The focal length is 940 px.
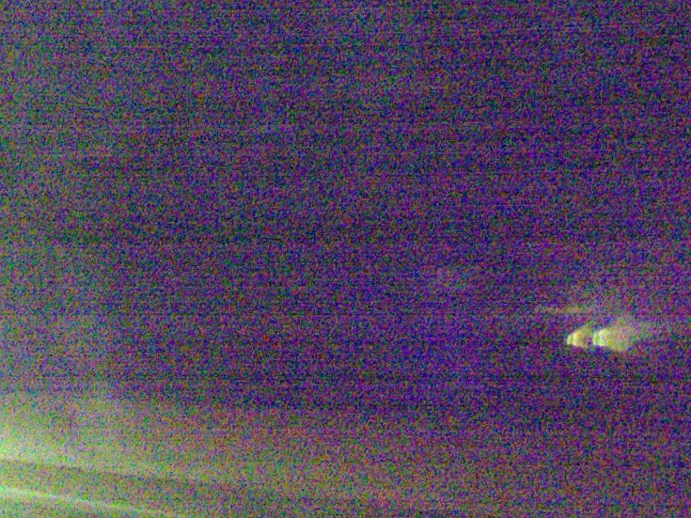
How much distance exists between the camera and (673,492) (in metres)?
5.65

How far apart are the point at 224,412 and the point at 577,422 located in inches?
102

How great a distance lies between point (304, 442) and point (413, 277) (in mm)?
31371

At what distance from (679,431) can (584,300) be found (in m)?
23.5

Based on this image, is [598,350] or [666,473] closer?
[666,473]

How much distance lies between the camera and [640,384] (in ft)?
22.5

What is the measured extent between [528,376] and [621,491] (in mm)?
1589

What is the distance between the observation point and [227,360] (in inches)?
365

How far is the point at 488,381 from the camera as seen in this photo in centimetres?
731

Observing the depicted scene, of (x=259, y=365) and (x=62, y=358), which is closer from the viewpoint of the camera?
(x=259, y=365)

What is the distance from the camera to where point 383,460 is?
6.50m

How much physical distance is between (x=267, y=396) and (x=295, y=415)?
29.4 inches

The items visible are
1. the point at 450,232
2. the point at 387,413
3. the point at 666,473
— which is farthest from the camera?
the point at 450,232

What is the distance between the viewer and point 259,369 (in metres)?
8.69

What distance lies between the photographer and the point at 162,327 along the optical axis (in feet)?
34.1

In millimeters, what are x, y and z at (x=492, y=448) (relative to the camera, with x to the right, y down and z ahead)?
(893, 1170, 6175)

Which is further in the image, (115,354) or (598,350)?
(115,354)

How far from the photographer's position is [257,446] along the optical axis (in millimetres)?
6984

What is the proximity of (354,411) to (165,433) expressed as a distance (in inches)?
67.2

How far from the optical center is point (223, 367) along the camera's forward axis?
9.02 metres

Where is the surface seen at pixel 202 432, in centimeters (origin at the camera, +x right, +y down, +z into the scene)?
(-110, 132, 722)

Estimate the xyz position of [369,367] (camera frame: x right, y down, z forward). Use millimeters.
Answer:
(194, 919, 8336)

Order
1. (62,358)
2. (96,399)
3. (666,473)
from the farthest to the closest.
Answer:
(62,358)
(96,399)
(666,473)
